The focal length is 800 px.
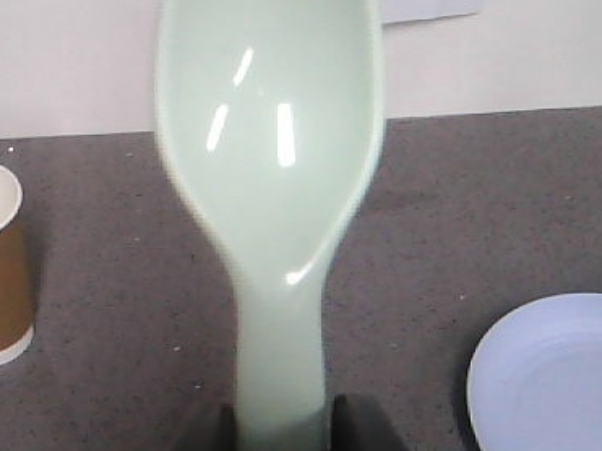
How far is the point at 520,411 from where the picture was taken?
1.789 feet

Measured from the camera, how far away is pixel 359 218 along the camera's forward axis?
700 millimetres

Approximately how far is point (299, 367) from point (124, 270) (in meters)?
0.541

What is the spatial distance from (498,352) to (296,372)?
47.6 centimetres

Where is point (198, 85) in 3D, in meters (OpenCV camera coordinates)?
(-0.018, -0.024, 0.140)

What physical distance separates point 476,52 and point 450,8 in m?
0.062

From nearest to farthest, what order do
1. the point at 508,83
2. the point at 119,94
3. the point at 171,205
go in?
1. the point at 171,205
2. the point at 119,94
3. the point at 508,83

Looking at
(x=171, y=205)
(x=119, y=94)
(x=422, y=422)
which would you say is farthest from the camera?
(x=119, y=94)

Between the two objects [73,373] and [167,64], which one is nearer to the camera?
[167,64]

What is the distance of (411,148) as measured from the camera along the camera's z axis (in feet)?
2.566

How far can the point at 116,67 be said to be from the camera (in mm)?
733

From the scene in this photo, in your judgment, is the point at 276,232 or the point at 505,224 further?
the point at 505,224

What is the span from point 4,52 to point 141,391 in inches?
13.59

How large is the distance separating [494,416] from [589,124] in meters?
0.410

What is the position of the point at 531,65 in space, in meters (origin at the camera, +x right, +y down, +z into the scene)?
(0.228, -0.158, 0.808)

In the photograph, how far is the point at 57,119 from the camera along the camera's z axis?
75.9 cm

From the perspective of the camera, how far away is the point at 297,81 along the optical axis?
0.470 feet

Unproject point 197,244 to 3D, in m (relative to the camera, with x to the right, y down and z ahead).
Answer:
(-0.086, 0.016, 0.665)

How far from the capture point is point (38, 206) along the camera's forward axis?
2.263 feet

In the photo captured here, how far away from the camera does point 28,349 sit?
574mm

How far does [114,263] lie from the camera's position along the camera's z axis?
64.3cm

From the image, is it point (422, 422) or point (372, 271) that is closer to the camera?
point (422, 422)

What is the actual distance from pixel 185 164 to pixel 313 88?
0.027 m
